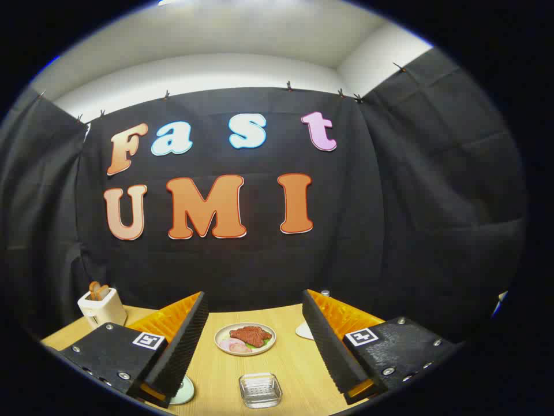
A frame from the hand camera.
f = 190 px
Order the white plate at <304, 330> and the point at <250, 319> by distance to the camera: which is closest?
white plate at <304, 330>
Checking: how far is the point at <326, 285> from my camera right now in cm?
88.0
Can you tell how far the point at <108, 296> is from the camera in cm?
38.9
